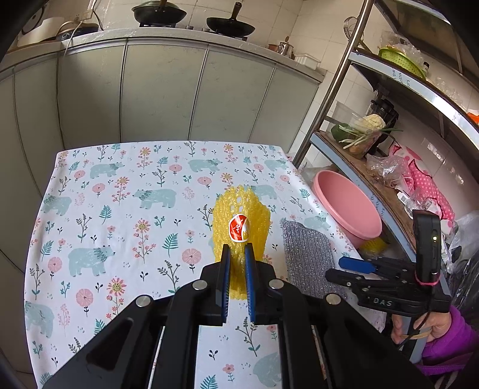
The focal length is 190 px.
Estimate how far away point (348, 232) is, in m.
0.319
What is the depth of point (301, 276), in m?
0.222
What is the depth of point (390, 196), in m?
0.439
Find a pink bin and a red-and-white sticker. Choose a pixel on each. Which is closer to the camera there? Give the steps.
Pink bin: at (346, 203), depth ≈ 48.7 cm
Red-and-white sticker: at (238, 224), depth ≈ 12.3 cm
Depths: 12.3 < 48.7
Closer to the camera: red-and-white sticker
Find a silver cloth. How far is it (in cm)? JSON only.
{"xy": [308, 253], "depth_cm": 25.3}
